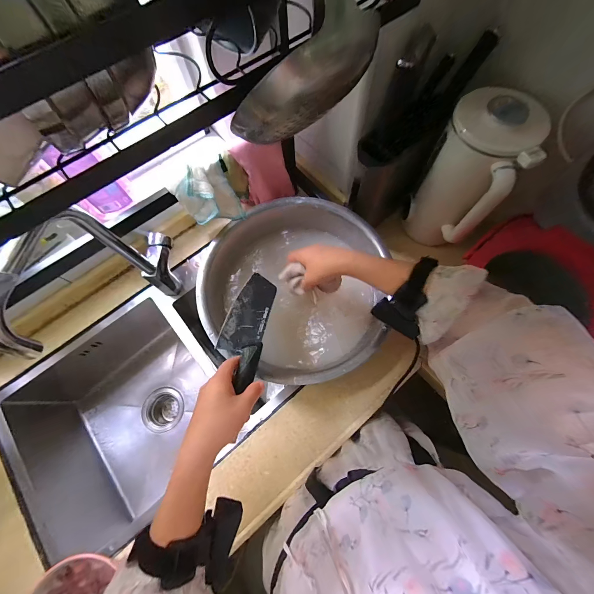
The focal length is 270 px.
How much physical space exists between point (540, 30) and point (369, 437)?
0.76 m

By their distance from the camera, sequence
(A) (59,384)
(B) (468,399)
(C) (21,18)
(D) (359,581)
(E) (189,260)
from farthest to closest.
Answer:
(A) (59,384)
(E) (189,260)
(B) (468,399)
(D) (359,581)
(C) (21,18)

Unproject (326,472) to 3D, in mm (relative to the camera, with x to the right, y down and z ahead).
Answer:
(45, 273, 420)

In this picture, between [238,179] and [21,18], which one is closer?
[21,18]

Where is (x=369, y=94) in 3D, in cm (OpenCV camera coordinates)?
(12.4, -34.7, 46.2)

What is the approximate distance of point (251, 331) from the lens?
442 millimetres

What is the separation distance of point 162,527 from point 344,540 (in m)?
0.18

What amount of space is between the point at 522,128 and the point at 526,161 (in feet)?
0.26

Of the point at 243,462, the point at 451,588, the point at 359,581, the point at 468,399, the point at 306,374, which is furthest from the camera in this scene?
the point at 243,462

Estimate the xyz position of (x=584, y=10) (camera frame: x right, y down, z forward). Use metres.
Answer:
(0.423, -0.422, 0.398)

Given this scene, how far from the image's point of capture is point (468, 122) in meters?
0.41

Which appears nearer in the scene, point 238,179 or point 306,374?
point 306,374

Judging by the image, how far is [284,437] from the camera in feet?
1.71

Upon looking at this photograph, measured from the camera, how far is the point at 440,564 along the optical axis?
195 mm

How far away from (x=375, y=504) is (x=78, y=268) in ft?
2.25

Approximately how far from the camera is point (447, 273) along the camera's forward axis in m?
0.32

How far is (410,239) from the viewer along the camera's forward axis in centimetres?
62.4

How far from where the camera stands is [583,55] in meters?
0.40

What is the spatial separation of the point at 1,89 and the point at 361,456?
51.2 centimetres

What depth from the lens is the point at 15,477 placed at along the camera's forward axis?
0.51 metres

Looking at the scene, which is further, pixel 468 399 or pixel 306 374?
pixel 306 374

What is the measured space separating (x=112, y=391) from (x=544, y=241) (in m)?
1.06

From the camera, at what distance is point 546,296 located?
541mm
